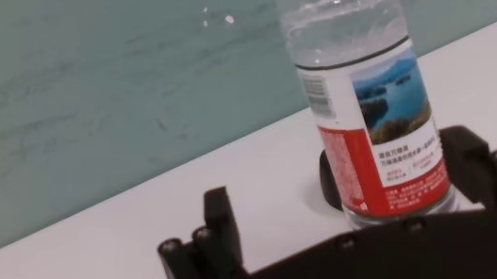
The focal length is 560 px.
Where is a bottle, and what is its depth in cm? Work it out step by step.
Pixel: (342, 18)
Edge pixels: (293, 60), (407, 27)
Apparent size = √((407 − 293)² + (60 − 27)²) = 119 px
Actual size ≈ 6.1 cm
Depth = focal length × actual size / apparent size = 560 × 6.1 / 119 = 28.7 cm
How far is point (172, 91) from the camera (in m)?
0.580
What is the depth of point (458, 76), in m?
0.571
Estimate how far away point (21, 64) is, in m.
0.531
